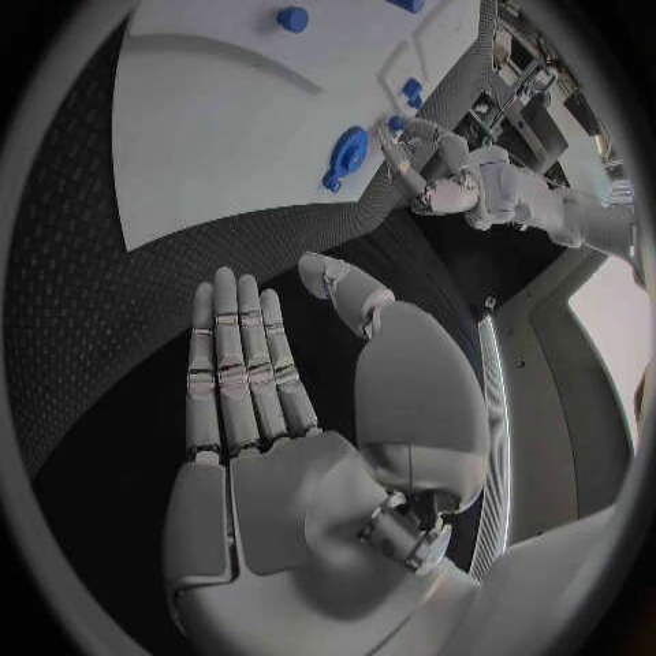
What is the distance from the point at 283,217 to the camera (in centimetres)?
22.5

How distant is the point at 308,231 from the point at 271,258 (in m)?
0.08

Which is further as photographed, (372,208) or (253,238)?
(372,208)

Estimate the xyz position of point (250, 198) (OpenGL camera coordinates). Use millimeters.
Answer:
(-73, 100, -156)

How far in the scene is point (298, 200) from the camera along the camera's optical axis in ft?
0.71

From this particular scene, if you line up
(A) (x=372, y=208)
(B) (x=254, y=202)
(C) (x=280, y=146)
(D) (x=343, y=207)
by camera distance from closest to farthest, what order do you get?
1. (C) (x=280, y=146)
2. (B) (x=254, y=202)
3. (D) (x=343, y=207)
4. (A) (x=372, y=208)

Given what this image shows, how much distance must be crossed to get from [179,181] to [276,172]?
0.311 feet

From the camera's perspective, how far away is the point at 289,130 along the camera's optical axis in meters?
0.12

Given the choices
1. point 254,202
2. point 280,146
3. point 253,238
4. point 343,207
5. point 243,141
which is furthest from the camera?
point 343,207

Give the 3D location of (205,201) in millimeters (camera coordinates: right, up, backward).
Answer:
(-98, 81, -119)

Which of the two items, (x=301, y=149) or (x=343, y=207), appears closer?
(x=301, y=149)

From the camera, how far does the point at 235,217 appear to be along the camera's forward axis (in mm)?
162

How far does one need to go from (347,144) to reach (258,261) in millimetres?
176

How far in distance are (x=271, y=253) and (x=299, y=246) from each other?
7.5cm

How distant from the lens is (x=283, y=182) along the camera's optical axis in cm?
17.2

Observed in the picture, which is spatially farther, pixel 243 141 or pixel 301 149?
pixel 301 149

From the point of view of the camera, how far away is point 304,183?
0.649ft

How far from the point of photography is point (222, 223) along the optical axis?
0.500 feet

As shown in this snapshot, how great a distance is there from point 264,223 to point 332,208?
0.508ft

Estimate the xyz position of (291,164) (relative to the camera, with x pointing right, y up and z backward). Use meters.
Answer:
(-0.034, 0.133, -0.160)

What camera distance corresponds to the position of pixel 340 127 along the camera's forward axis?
6.30 inches

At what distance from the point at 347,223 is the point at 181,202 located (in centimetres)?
38.4

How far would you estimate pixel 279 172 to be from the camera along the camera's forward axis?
0.517 ft
